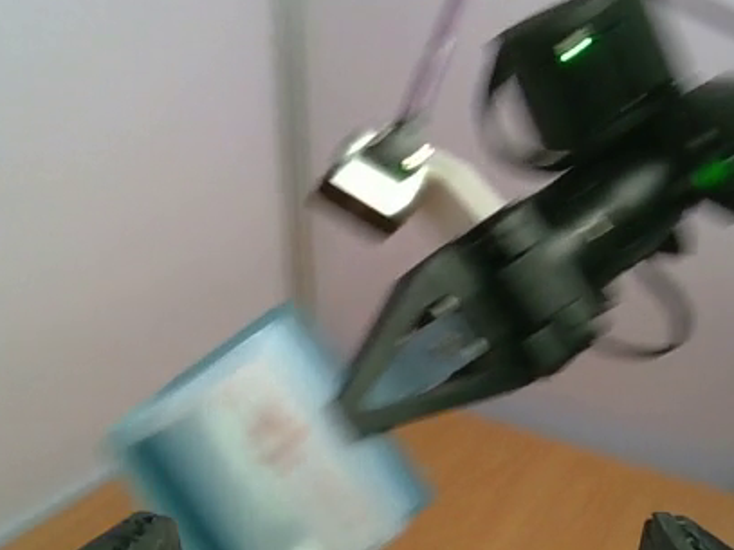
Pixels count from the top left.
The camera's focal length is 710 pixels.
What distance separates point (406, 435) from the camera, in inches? 34.6in
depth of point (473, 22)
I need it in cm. 82.2cm
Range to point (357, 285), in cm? 103.5cm
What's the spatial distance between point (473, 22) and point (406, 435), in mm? 502mm
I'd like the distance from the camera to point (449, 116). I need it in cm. 87.3cm
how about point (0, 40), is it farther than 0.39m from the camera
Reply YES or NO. YES
